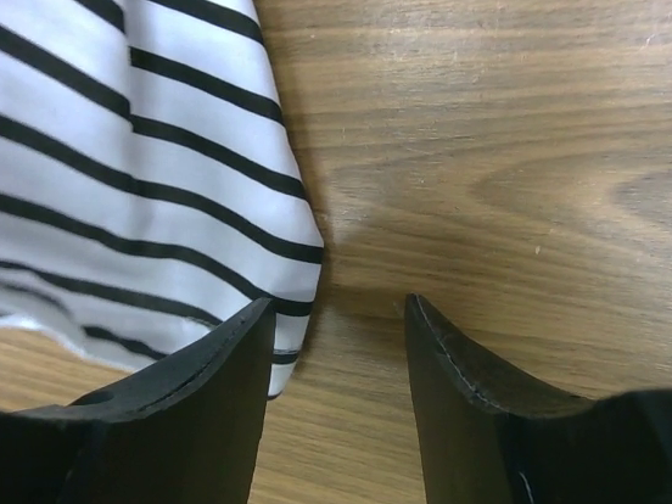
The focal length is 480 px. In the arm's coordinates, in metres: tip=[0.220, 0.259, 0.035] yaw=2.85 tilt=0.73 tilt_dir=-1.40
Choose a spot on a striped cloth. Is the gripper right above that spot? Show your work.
Striped cloth: at (135, 201)
Going straight down, the gripper lands at: (351, 298)
Gap right in the picture: about -0.066 m
Gap up in the picture: about 0.032 m
Picture right, in the arm's axes = (cos(yaw), sin(yaw)) = (cos(2.85), sin(2.85)) = (-0.958, 0.287)
Picture up, in the arm's axes = (-sin(yaw), cos(yaw)) = (-0.287, -0.958)
Move = gap right * picture right + gap up * picture up = -0.066 * (-0.958, 0.287) + 0.032 * (-0.287, -0.958) = (0.054, -0.050) m
New position = tip + move = (0.220, 0.259) + (0.054, -0.050) = (0.274, 0.209) m
Length of the move = sqrt(0.054^2 + (-0.050)^2) = 0.074 m
Lined up (within 0.02 m)? 0.074 >= 0.02, so no
